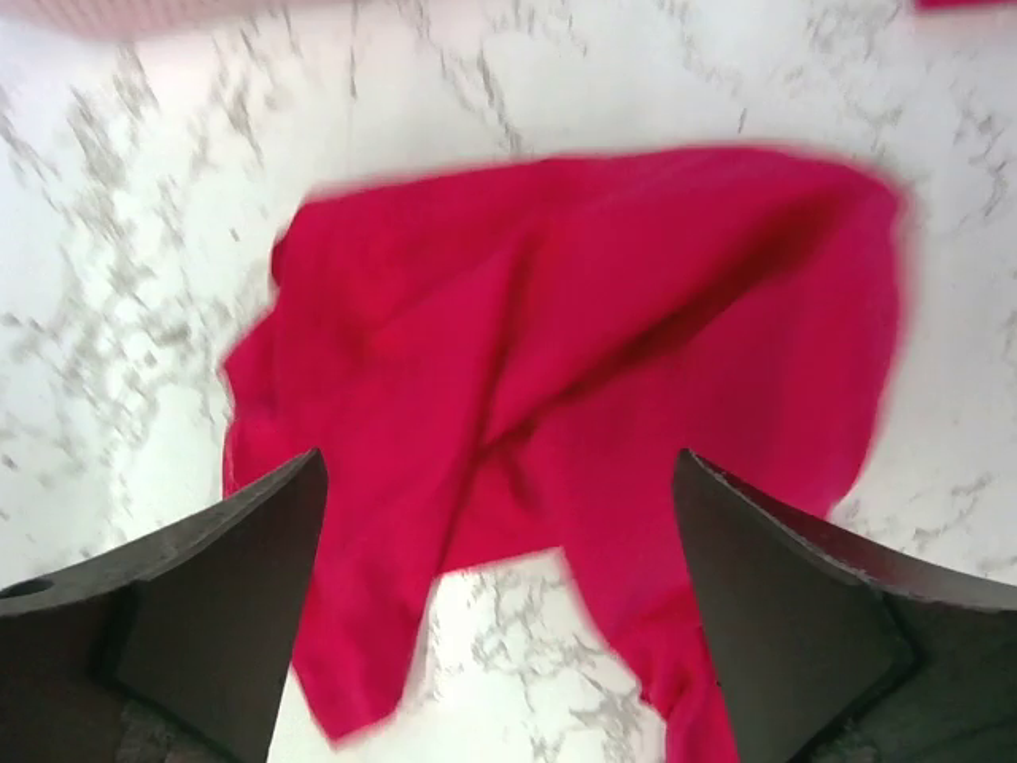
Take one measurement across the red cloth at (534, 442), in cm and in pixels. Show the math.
Physical size ~ 31.5 cm
Opposite edges: (234, 420), (859, 466)
Size in the image = sqrt((859 - 234)**2 + (466 - 420)**2) = 627 px
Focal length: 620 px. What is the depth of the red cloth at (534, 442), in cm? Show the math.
Depth = focal length * physical size / size in the image = 620 * 31.5 / 627 = 31.1 cm
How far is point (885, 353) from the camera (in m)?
0.270
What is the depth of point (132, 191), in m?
0.375
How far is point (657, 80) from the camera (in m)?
0.300
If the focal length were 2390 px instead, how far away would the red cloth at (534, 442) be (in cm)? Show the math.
Depth = focal length * physical size / size in the image = 2390 * 31.5 / 627 = 120.1 cm
